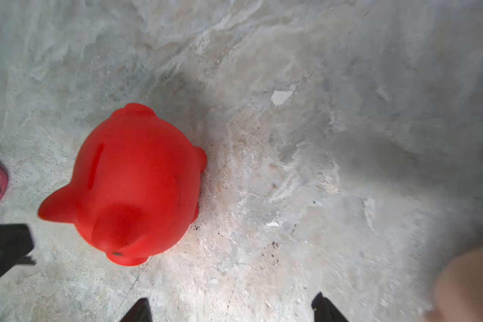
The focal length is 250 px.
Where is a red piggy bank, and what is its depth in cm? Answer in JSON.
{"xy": [127, 200], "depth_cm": 17.5}
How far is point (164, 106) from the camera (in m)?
0.287
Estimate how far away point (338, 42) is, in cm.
22.9
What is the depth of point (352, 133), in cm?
21.8
